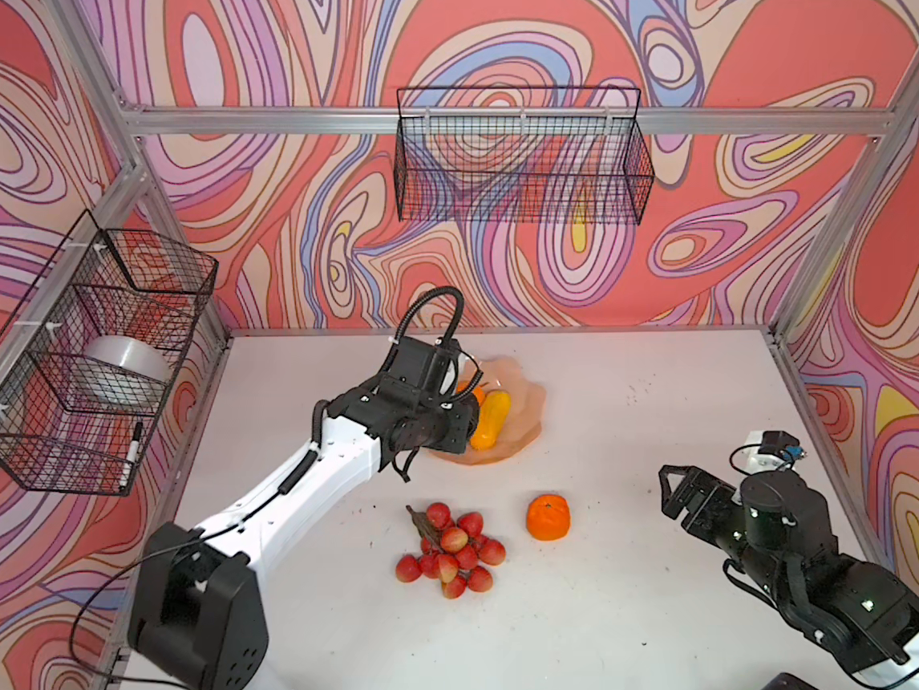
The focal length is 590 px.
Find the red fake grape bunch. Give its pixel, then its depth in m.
(455, 552), 0.864 m
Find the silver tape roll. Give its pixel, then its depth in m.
(119, 361), 0.754 m
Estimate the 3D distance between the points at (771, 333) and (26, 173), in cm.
132.8
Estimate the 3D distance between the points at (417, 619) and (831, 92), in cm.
103.4
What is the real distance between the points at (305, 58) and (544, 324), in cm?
67.1
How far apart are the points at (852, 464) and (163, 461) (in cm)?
123.4
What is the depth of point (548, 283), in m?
1.203
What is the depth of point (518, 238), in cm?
112.7
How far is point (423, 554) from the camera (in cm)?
89.9
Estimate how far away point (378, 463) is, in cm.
59.7
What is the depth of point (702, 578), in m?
0.911
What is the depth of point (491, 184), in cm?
104.1
